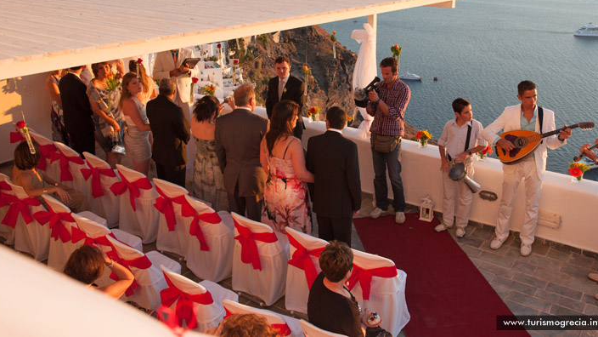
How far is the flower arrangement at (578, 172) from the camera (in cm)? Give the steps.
Opposite edges: (584, 162), (573, 178)
Physical size ≈ 19.6 cm
Size in the image = sqrt((584 - 573)^2 + (178 - 162)^2) = 19 px
Focal length ≈ 520 px
Depth = focal length * physical size / size in the image = 520 * 19.6 / 19 = 536.4 cm
